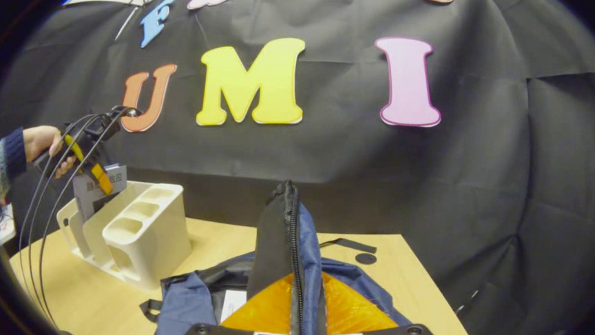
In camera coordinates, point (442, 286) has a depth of 23.2 inches.
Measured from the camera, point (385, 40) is 20.3 inches away.
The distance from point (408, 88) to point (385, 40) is 7.1 inches.
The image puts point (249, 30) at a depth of 24.7 inches.
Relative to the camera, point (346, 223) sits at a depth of 25.9 inches.
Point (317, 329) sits 2.8 inches from the camera.
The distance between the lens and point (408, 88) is 20.4 inches.
